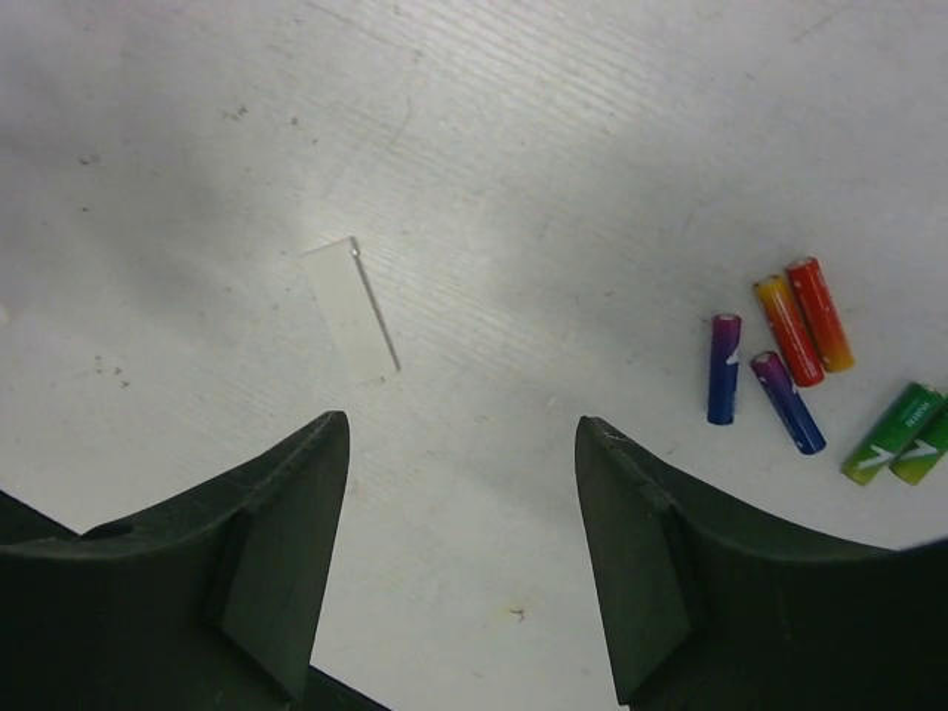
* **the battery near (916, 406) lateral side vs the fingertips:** right
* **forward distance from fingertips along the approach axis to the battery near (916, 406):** 0.038 meters
